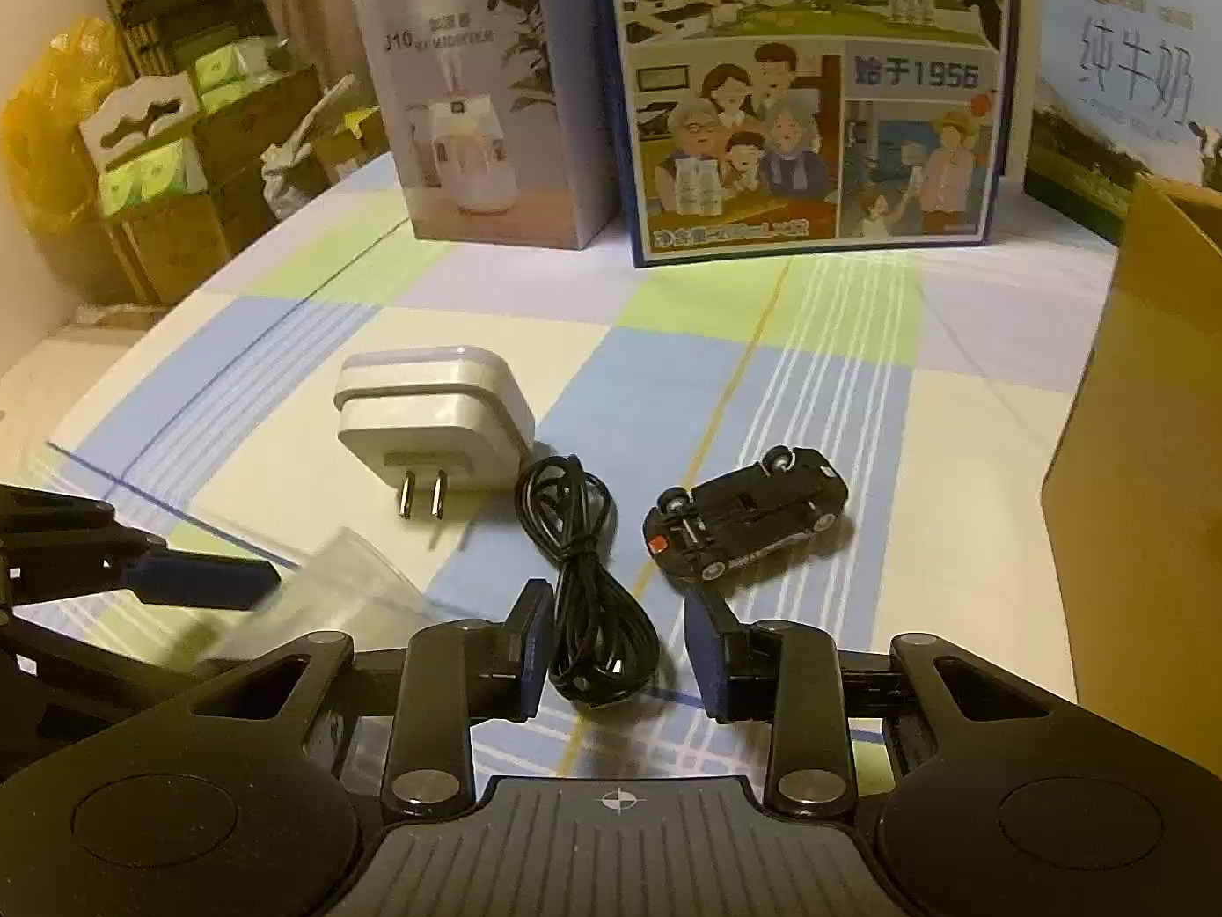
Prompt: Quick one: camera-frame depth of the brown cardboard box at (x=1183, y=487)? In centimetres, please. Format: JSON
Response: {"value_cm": 10.9}

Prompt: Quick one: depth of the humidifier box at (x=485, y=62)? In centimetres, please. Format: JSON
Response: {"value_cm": 31.7}

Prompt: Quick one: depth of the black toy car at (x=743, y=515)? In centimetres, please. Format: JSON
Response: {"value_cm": 20.2}

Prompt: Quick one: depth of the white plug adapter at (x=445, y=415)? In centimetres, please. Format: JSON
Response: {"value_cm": 20.4}

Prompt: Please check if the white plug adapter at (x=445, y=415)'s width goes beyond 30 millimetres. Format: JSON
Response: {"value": true}

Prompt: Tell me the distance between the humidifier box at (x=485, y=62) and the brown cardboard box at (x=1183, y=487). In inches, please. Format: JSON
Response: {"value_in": 14.3}

